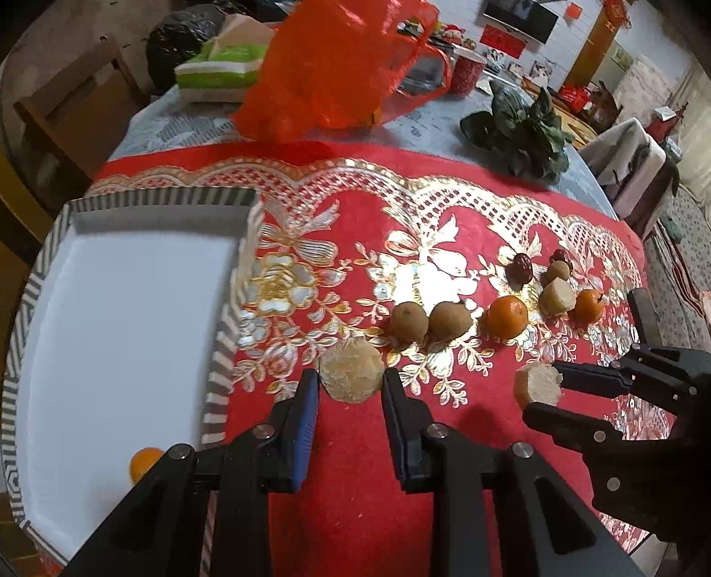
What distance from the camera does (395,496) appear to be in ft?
0.456

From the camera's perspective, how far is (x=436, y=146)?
308mm

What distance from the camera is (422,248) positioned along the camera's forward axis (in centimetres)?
22.2

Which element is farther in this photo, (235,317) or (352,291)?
(352,291)

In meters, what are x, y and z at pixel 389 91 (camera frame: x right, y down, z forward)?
(0.029, -0.165, 0.194)

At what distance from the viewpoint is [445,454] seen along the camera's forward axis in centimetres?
6.4

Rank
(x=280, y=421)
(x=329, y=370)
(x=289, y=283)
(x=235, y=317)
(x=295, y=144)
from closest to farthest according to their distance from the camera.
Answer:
(x=280, y=421)
(x=329, y=370)
(x=235, y=317)
(x=289, y=283)
(x=295, y=144)

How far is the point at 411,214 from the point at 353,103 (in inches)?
4.54

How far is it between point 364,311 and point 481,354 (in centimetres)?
9.3

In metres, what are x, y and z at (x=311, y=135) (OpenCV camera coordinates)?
(-0.047, -0.167, 0.272)

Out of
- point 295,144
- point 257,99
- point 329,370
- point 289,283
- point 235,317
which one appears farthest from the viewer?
point 295,144

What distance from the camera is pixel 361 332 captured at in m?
0.184

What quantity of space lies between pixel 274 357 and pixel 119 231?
193 millimetres

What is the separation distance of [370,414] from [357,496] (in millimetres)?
54

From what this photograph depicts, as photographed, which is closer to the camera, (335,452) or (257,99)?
(335,452)

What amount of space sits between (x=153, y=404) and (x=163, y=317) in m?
0.062

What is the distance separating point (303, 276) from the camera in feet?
0.644

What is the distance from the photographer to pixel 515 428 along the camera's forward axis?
0.166m

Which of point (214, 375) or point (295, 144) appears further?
point (295, 144)

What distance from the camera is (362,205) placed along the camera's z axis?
23.3cm

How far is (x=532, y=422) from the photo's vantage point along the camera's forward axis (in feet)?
0.387

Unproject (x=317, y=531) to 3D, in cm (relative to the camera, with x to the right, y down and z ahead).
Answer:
(-2.2, 14.6, 12.3)

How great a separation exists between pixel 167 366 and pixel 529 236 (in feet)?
1.118
